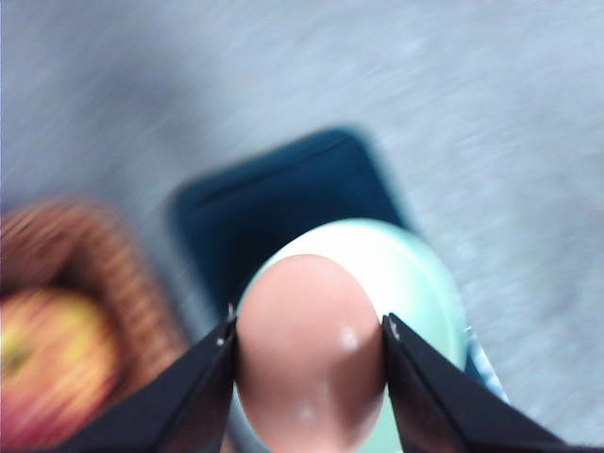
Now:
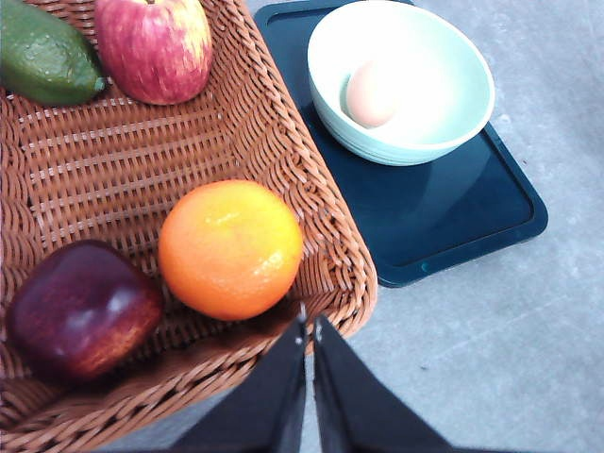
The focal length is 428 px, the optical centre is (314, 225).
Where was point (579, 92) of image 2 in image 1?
[553, 225]
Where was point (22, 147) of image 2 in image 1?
out of view
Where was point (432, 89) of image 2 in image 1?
[389, 296]
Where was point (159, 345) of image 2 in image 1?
out of view
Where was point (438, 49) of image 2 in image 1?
[395, 257]
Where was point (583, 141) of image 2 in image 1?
[553, 298]
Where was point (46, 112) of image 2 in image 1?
out of view
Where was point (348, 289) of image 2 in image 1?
out of view
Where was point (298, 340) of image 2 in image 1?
on the gripper
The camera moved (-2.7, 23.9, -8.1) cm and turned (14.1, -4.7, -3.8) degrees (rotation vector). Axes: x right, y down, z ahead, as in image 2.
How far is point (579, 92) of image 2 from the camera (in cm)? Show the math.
In image 1: (553, 225)
Lens distortion: small
With the camera's turn undone = (553, 225) rotated by (-14.1, 4.7, 3.8) degrees = (607, 354)
Disparity in y = 354 - 92 = 262 px
Pixels from centre = 354 - 225 = 129 px
Depth = (focal length * move down - pixels from centre * move ahead) / disparity = (428 * 23.9 - 129 * (-8.1)) / 262 = (10229.2 - (-1044.9)) / 262 = 11274.1 / 262 = 43.0 cm
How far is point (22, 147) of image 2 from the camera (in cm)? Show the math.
In image 1: out of view, so can't triangulate
Estimated depth ~ 27.4 cm
